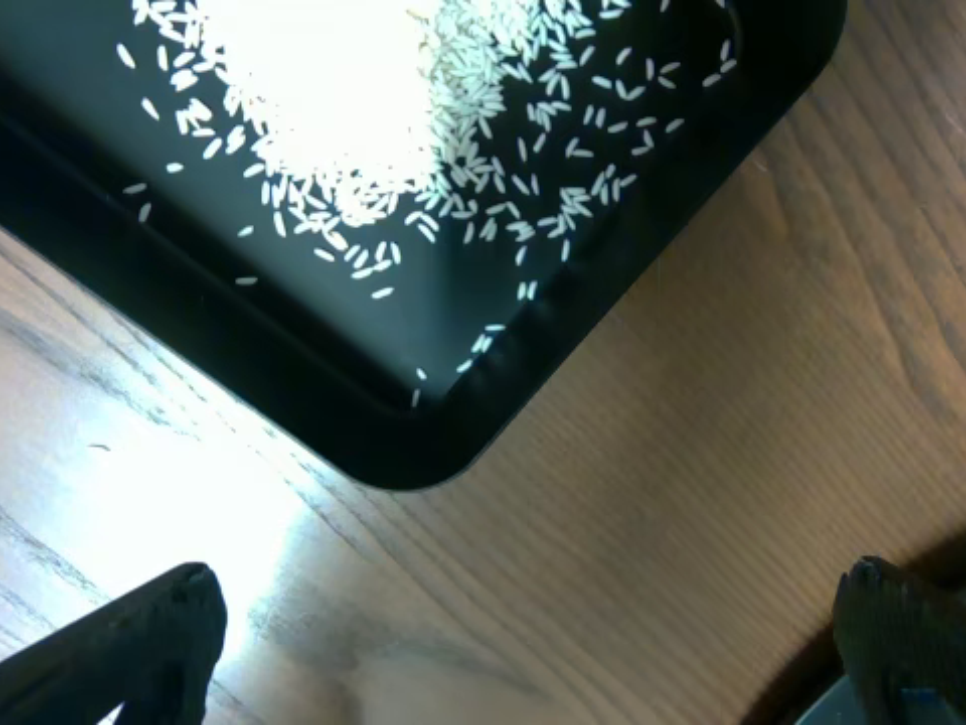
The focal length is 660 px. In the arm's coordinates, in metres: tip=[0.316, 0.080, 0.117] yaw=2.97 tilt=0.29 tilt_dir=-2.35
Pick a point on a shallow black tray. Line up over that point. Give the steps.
Shallow black tray: pixel (314, 353)
Going straight down, the gripper lands at: (469, 397)
Gap right in the image ≈ -0.047 m
Gap up in the image ≈ 0.011 m
Image right, in the arm's axes = (cos(yaw), sin(yaw)) = (cos(2.97), sin(2.97)) = (-0.985, 0.171)
Image up, in the arm's axes = (-sin(yaw), cos(yaw)) = (-0.171, -0.985)
Move = gap right · image right + gap up · image up = -0.047 · (-0.985, 0.171) + 0.011 · (-0.171, -0.985) = (0.044, -0.019) m
Goal = tip + move = (0.316, 0.080) + (0.044, -0.019) = (0.360, 0.061) m
Length of the move = √(0.044² + (-0.019)²) = 0.048 m
Lined up to begin with (within 0.02 m)? 0.048 ≥ 0.02, so no
